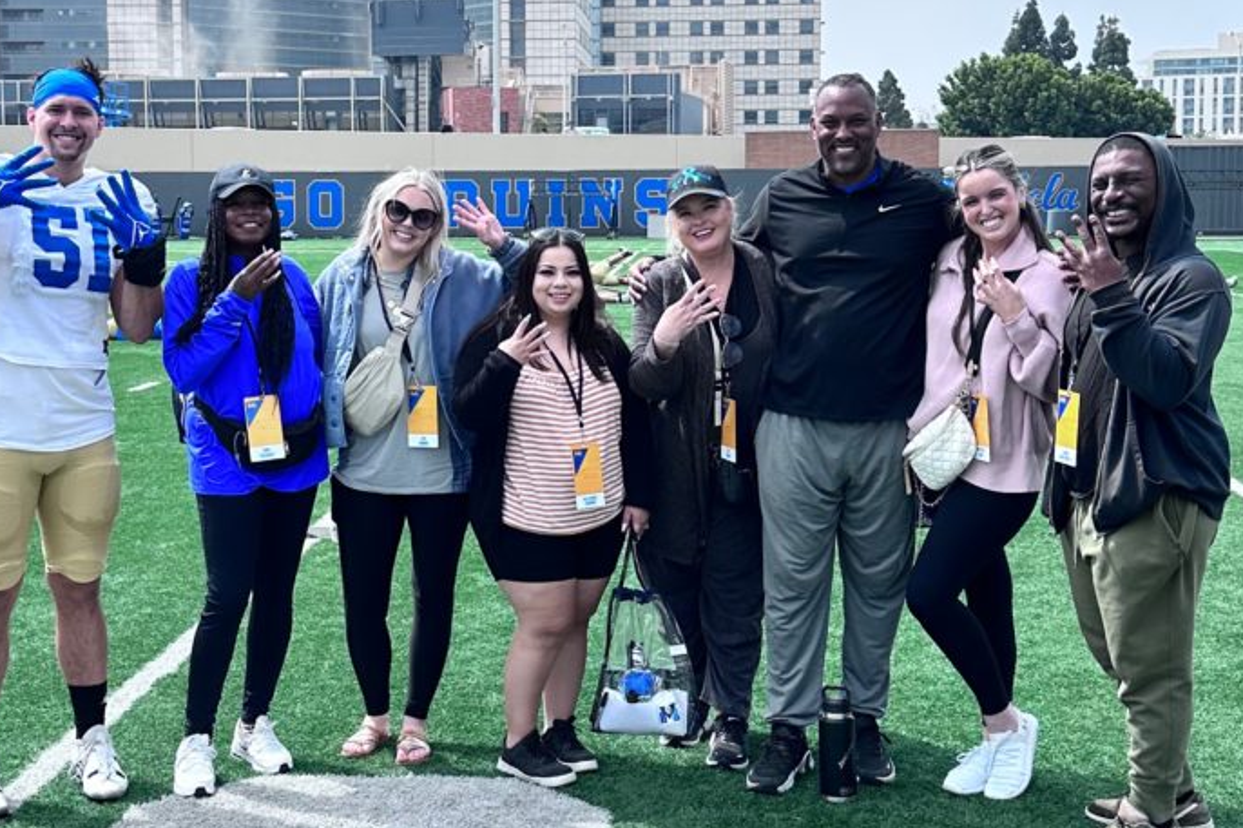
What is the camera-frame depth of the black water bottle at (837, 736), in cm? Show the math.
Edges: (833, 685), (838, 802)
Real size parallel to the image plane: about 33.7 cm
Apparent size = sqrt((838 - 833)^2 + (802 - 685)^2) = 117 px
Focal length: about 1710 px
Distance from the camera = focal length * real size / apparent size = 1710 * 33.7 / 117 = 492.5 cm
